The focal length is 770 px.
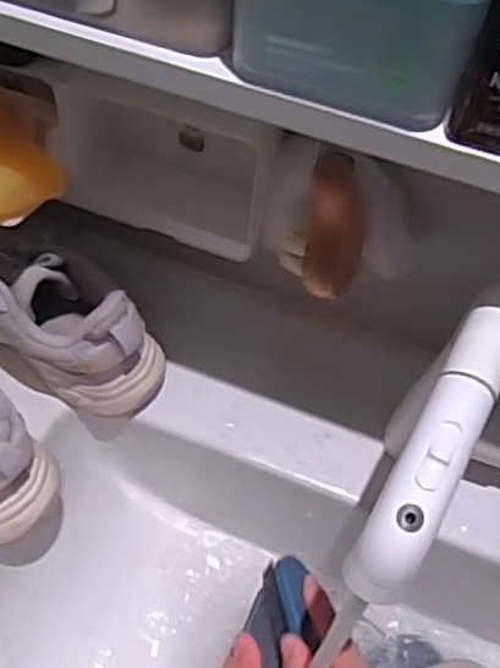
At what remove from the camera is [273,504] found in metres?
0.58

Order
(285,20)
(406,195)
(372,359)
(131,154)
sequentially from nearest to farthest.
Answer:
(285,20), (406,195), (131,154), (372,359)

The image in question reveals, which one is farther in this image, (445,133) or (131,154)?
(131,154)

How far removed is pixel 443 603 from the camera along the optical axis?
64.6 cm

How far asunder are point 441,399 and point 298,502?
0.23m

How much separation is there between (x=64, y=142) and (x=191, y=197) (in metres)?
0.12

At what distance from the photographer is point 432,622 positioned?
640mm

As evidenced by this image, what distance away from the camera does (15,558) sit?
556mm

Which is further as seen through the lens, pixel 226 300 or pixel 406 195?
pixel 226 300

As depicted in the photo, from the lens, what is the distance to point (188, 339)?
0.63 meters

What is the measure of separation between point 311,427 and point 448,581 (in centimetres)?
19.2

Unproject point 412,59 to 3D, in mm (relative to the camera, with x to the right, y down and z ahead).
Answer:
(58, -98, 287)

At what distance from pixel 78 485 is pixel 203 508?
10.3cm

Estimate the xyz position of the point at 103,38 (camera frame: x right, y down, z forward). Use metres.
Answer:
(-0.065, -0.130, 0.342)

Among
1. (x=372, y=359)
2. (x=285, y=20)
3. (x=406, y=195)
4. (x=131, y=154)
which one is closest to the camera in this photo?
(x=285, y=20)

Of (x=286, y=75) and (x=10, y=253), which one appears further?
(x=10, y=253)

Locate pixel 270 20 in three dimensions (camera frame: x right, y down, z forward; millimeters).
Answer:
(7, -118, 298)

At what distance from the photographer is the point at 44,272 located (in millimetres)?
521

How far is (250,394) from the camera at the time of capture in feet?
1.93

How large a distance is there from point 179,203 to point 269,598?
0.28m

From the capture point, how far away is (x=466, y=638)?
63.0 cm

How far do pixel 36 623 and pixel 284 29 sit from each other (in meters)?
0.45

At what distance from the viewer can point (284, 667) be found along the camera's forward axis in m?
0.44
